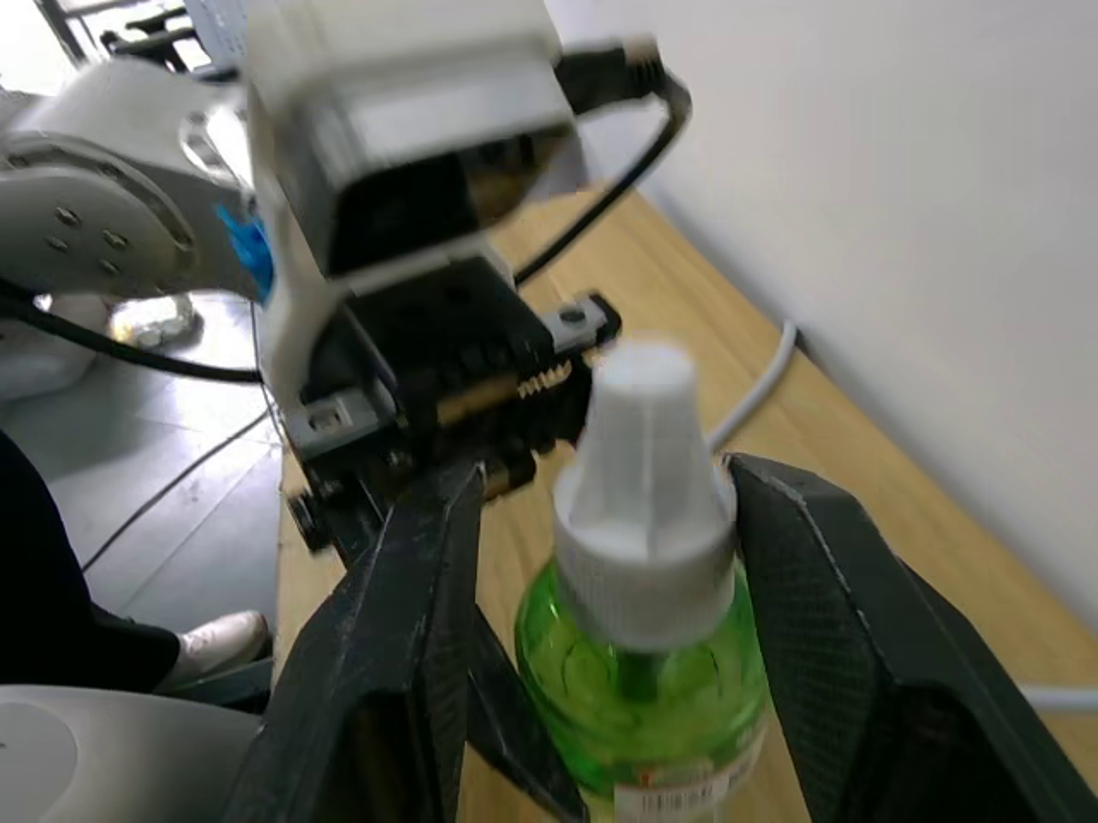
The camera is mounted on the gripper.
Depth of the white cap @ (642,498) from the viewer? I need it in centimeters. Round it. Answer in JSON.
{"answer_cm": 9}
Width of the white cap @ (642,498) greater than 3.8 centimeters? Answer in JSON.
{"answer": false}
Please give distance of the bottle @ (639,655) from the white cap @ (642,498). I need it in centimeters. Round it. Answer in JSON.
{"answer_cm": 3}
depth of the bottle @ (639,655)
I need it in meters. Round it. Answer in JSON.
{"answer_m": 0.10}
